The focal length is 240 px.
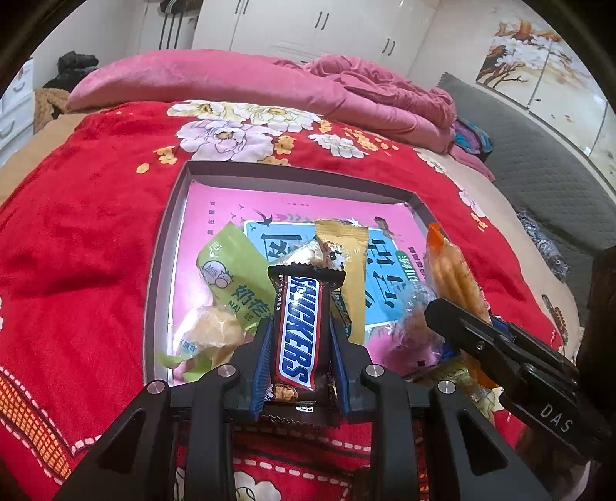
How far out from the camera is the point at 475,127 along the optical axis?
109.1 centimetres

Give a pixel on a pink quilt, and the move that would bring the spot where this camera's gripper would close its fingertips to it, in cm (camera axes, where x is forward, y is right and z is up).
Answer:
(231, 81), offset (27.8, -16.5, 45.4)

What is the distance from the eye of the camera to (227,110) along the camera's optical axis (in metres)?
0.371

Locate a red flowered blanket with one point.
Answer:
(85, 251)

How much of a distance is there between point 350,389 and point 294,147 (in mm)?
327

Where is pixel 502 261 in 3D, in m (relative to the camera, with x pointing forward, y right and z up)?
(0.324, 0.365, 0.006)

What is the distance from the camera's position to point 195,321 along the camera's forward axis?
0.121m

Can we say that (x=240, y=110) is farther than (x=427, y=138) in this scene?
No

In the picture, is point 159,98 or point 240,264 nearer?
point 240,264

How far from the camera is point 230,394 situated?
0.229 feet

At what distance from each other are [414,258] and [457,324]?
0.541ft

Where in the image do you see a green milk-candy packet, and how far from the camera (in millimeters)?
(235,278), 129 millimeters

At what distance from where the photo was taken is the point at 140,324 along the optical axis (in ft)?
0.432

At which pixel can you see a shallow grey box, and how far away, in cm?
(162, 254), 14.8 cm

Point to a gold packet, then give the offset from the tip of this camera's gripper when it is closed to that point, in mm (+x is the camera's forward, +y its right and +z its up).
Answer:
(347, 254), offset (18, 27, 41)

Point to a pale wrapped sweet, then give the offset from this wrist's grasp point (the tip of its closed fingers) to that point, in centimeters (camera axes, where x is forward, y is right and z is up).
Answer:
(214, 328), offset (-1.3, -4.8, 0.1)

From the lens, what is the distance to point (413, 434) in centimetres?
4.8

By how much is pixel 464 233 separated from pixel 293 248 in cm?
30.3

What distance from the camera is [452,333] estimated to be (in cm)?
10.7

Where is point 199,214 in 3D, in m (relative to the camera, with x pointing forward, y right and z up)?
(0.200, -0.096, 0.046)

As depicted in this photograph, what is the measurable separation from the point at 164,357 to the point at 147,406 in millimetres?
64

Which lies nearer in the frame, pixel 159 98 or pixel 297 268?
pixel 297 268

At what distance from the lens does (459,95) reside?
1262 mm
